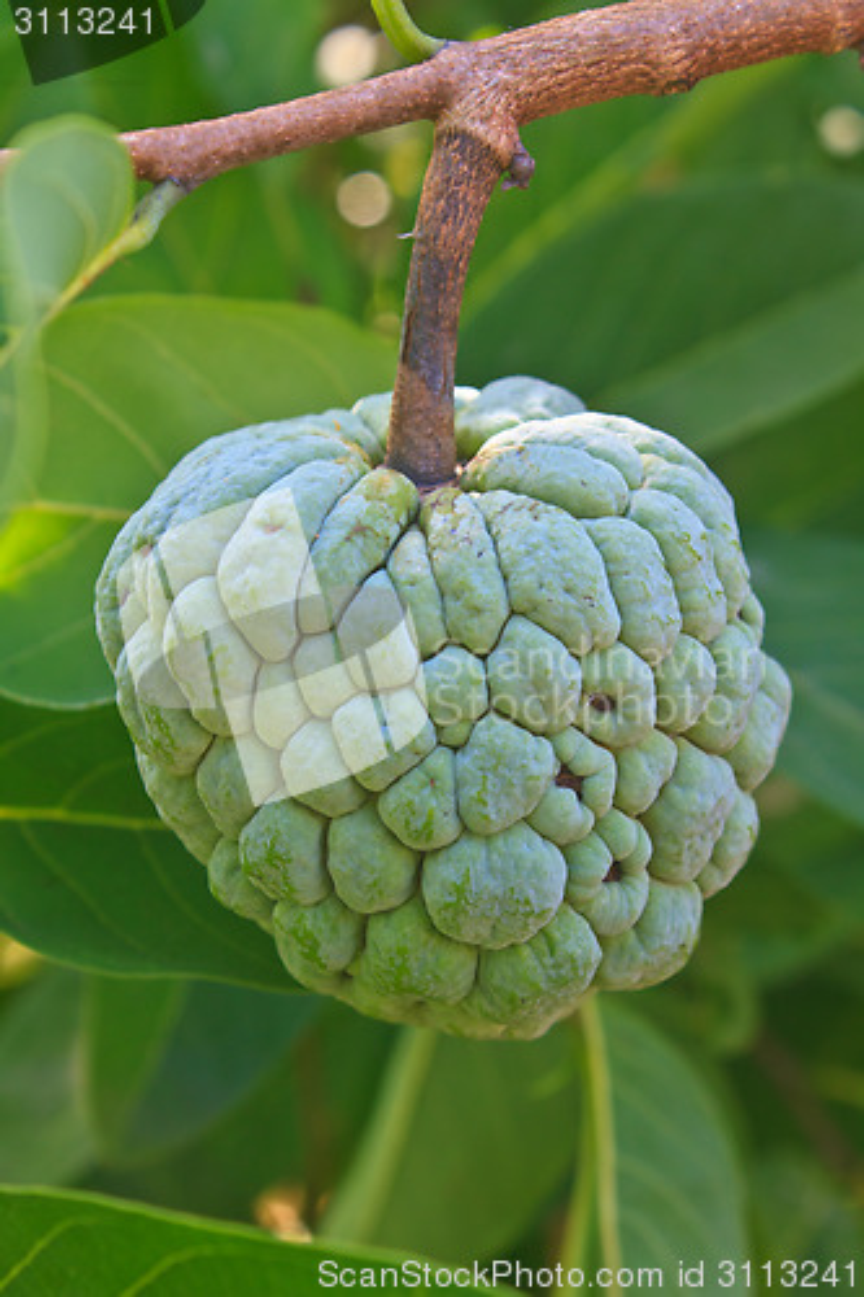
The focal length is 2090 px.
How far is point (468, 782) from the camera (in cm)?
23.6
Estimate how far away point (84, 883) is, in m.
0.288
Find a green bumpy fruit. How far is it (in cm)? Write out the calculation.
Pixel: (450, 701)
Opposite edges: (118, 540), (751, 846)
Span in pixels = sqrt((751 - 118)^2 + (846 - 540)^2) = 703 px
Real span ≈ 8.2 cm
Depth = focal length * real span / span in pixels = 2090 * 8.2 / 703 = 24.4 cm
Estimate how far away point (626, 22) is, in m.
0.261
